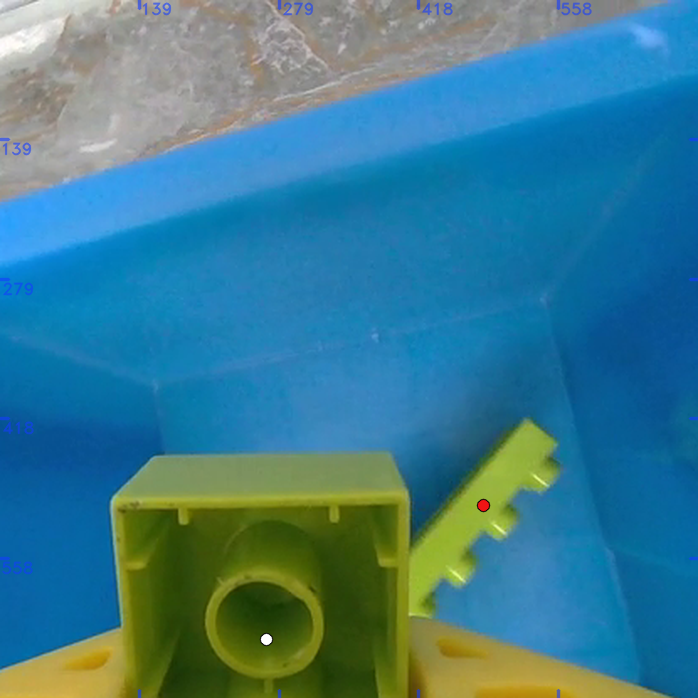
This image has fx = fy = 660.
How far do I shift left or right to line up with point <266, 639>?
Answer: 0.1 centimetres to the left
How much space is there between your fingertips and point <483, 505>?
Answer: around 8.8 centimetres
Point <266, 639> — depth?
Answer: around 7.8 centimetres
